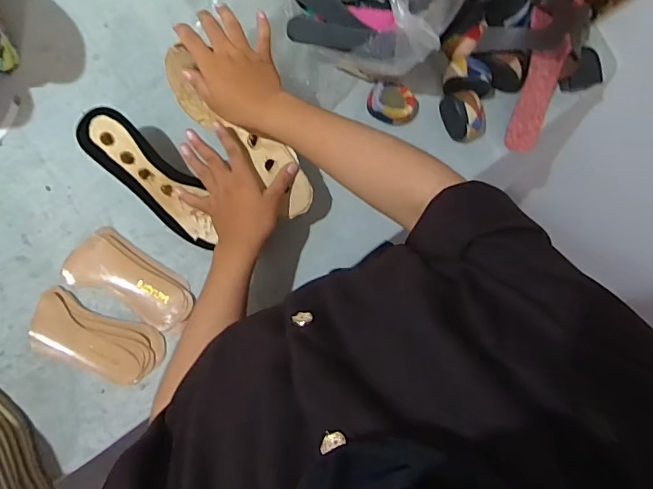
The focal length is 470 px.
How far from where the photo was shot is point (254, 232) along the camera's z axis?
53.0 centimetres

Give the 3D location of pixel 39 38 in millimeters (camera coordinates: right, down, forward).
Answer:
(-387, -278, 634)

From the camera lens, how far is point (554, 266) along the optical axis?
1.047ft

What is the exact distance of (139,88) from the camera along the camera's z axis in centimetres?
64.2

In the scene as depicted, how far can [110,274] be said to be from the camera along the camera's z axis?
24.45 inches

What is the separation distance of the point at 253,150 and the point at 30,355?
40.5cm

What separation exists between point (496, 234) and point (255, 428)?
216 mm

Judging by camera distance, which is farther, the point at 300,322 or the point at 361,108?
the point at 361,108

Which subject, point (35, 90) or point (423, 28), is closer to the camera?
point (423, 28)

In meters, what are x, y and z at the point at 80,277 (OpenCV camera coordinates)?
(-0.324, 0.043, 0.618)

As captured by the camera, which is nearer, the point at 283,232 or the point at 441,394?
the point at 441,394

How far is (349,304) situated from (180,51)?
36.2cm

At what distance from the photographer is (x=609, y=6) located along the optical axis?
0.630 meters

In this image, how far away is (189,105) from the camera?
1.833 ft

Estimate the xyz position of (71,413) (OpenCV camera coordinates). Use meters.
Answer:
(-0.341, 0.225, 0.626)

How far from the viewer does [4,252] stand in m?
0.634

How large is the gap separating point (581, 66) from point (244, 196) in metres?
0.504

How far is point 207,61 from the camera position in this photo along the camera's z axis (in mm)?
511

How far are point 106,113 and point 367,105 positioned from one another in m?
0.335

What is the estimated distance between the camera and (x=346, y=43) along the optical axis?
0.569m

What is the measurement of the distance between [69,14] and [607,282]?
1.115m

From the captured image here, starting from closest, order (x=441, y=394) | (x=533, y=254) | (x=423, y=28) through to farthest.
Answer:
(x=441, y=394)
(x=533, y=254)
(x=423, y=28)

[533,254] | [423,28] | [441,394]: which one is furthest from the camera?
[423,28]
